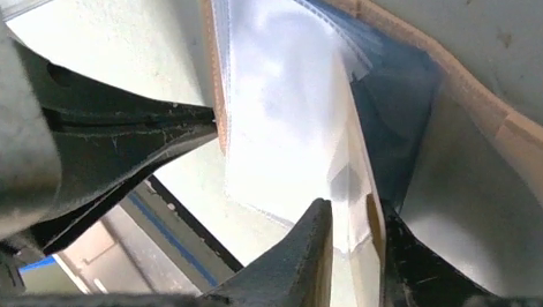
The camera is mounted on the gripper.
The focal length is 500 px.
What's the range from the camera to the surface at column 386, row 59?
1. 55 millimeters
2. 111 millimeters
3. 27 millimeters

2

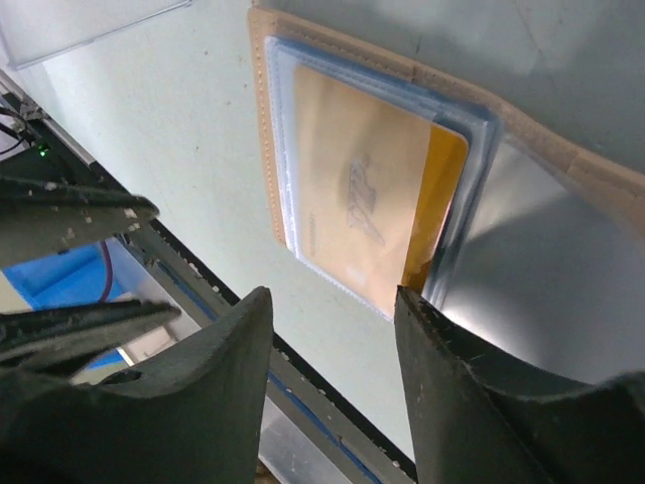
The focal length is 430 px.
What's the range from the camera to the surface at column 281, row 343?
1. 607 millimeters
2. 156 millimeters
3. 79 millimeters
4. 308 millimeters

4

